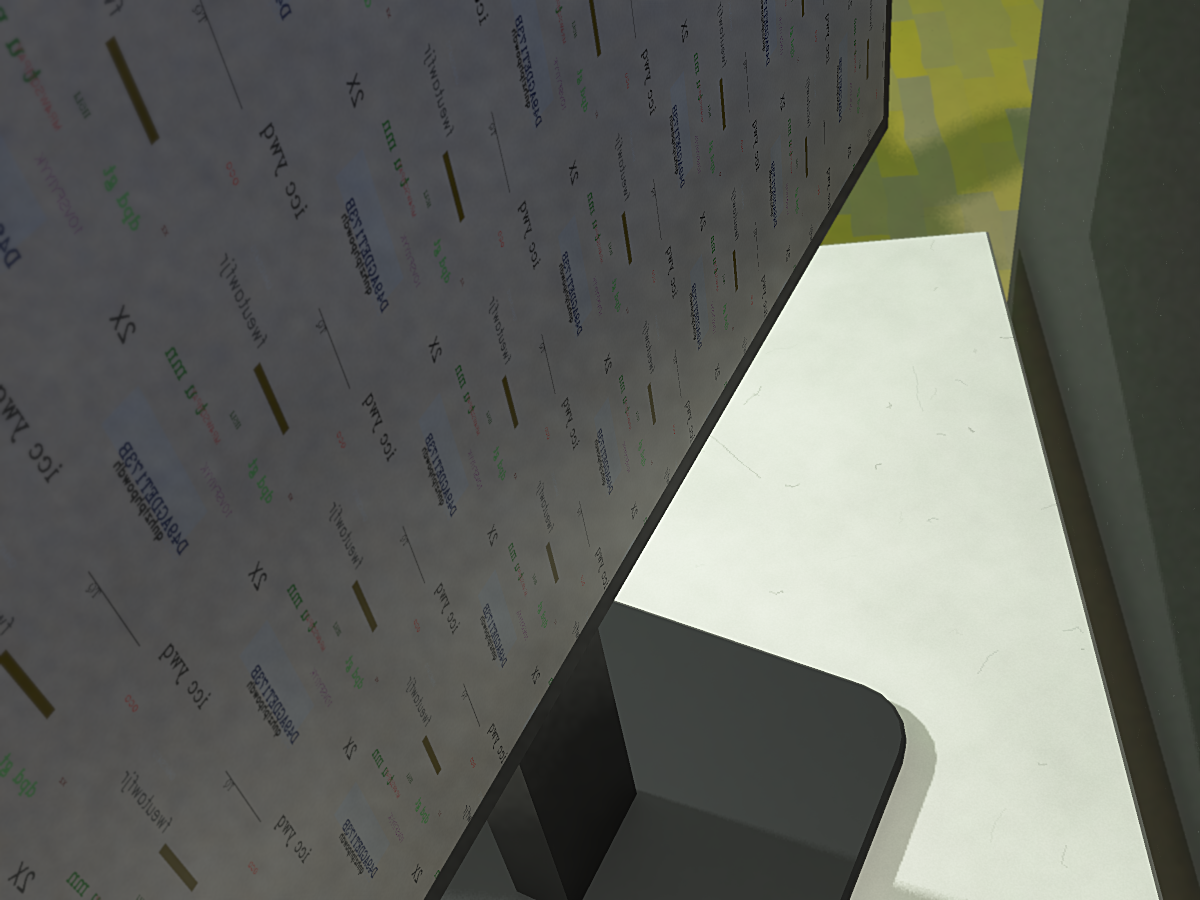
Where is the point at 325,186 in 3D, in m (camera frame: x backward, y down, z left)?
(-0.244, -0.048, 0.050)

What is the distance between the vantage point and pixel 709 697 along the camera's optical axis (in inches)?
22.16

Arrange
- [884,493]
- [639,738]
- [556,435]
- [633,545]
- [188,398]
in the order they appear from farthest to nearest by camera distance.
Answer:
[884,493] > [639,738] > [633,545] > [556,435] > [188,398]

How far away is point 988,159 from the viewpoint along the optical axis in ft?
6.81

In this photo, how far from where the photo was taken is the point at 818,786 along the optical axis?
0.53 metres

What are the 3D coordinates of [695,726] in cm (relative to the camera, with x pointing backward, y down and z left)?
(-55.5, 11.4, -3.9)

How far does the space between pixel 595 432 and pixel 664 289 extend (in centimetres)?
5.1

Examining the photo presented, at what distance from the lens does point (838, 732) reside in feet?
1.78

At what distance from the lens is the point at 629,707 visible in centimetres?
56.5

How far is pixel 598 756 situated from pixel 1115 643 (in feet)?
0.86

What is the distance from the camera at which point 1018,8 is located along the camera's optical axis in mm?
2342

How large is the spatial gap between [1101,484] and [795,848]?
22.7cm

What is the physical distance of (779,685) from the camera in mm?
562

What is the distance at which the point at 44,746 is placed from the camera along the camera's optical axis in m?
0.22

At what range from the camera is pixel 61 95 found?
18.7 cm

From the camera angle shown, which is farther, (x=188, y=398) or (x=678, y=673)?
(x=678, y=673)

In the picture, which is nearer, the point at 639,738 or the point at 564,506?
the point at 564,506

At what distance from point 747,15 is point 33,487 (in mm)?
275

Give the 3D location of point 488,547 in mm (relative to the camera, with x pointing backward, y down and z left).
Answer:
(-341, 25, 28)

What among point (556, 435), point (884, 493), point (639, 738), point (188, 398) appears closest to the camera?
point (188, 398)

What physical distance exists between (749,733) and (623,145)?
0.932ft

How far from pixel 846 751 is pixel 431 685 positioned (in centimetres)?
25.6
